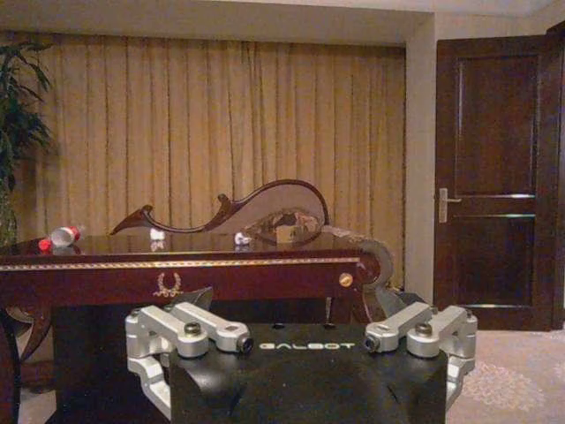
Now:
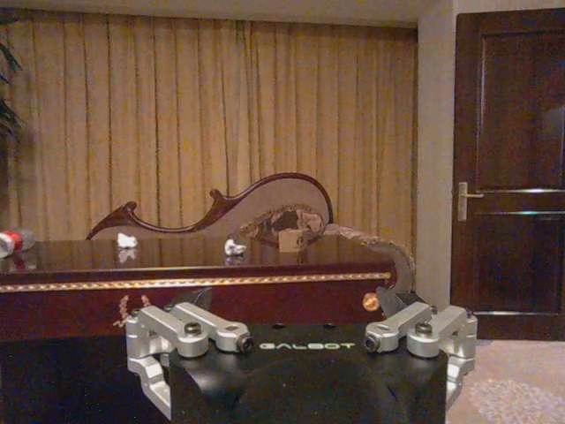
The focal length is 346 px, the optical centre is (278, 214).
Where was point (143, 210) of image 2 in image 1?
[156, 213]
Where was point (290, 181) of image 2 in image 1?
[290, 187]
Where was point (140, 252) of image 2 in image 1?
[166, 244]
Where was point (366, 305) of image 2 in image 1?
[342, 282]
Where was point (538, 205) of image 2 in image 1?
[510, 208]
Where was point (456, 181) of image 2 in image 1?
[437, 187]
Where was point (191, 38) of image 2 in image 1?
[201, 57]
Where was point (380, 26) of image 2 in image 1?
[372, 46]
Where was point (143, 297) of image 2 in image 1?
[175, 274]
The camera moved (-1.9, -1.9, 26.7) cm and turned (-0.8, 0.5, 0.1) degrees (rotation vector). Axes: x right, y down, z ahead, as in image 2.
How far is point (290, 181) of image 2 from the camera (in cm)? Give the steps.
In image 1: (290, 187)
Lens distortion: small
Without the rotation = (290, 187) rotated by (0.8, -0.5, -0.1) degrees = (287, 182)
Parallax in x = 287 − 290 = -3 px, too small to triangulate
Depth by eye ≈ 236.1 cm
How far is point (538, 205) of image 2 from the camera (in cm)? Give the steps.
In image 1: (510, 208)
Lens distortion: small
Without the rotation = (510, 208) rotated by (0.8, -0.5, -0.1) degrees = (506, 203)
Parallax in x = 506 − 538 = -32 px
Pixels from centre = 506 − 278 = 228 px
Depth = (focal length × move right − pixels from centre × move ahead) / parallax = (346 × (-1.9) − 228 × 26.7) / (-32) = (-657.4 − 6087.6) / (-32) = -6745 / (-32) = 210.8 cm
